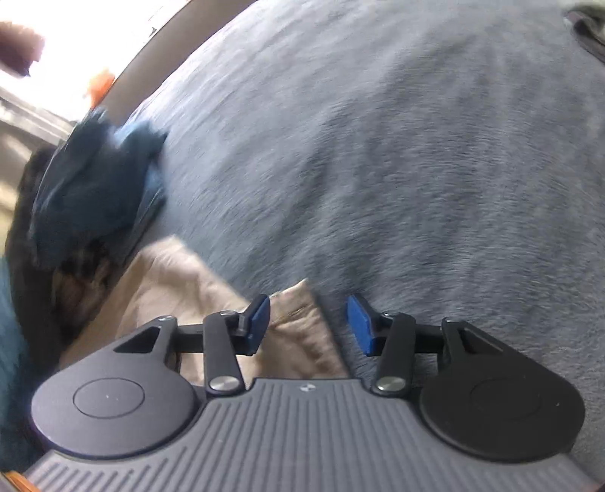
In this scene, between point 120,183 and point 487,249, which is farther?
point 120,183

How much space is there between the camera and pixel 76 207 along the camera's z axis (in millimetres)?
294

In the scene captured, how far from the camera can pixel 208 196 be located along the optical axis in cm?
27.0

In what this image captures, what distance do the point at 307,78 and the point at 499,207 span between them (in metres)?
0.23

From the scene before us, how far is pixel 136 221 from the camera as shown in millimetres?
347

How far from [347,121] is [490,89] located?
4.38 inches

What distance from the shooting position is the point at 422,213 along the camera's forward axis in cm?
14.2

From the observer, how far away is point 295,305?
0.517 feet

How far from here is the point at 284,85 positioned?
11.06 inches

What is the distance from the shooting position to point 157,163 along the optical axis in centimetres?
42.0

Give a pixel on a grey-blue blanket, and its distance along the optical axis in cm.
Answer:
(416,170), 15.3 cm

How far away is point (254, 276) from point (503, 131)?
18.7cm

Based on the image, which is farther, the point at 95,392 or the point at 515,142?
the point at 515,142

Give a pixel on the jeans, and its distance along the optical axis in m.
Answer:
(95, 182), 0.314 m

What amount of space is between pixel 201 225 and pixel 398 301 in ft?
0.65

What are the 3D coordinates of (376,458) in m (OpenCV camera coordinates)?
(0.012, 0.038, 0.040)

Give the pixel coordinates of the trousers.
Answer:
[295, 333]

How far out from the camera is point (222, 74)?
43.3 centimetres

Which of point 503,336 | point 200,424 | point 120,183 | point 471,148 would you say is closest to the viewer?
point 200,424

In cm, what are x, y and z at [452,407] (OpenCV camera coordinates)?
(3.1, 3.5, 4.9)
